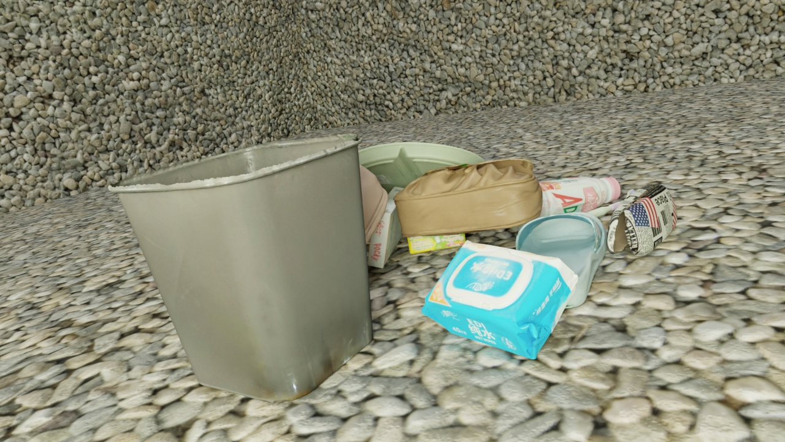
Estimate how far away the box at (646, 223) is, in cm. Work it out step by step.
Edge pixels: (645, 185), (645, 255)
Actual size ≈ 9.0 cm
Apparent size = 255 - 185 = 70 px
Focal length ≈ 560 px
Depth = focal length × actual size / apparent size = 560 × 9.0 / 70 = 72.0 cm
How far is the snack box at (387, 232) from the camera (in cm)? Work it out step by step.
Edge pixels: (403, 188), (371, 266)
Actual size ≈ 13.0 cm
Apparent size = √((403 - 371)² + (266 - 188)²) = 84 px
Depth = focal length × actual size / apparent size = 560 × 13.0 / 84 = 86.7 cm
